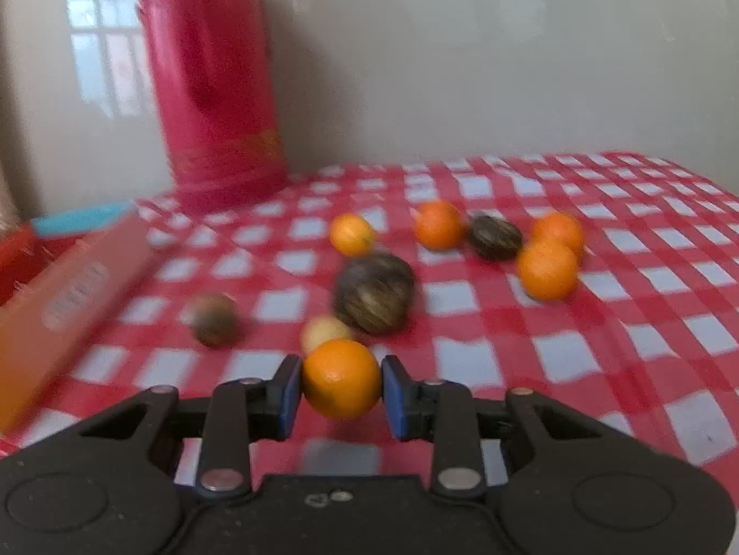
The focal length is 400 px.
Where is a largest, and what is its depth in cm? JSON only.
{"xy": [374, 292], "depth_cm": 21.1}
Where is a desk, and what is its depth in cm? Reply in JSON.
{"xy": [623, 335], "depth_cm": 17.4}
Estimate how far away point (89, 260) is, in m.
0.273
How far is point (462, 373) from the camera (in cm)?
18.6
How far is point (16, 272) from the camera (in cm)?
33.4
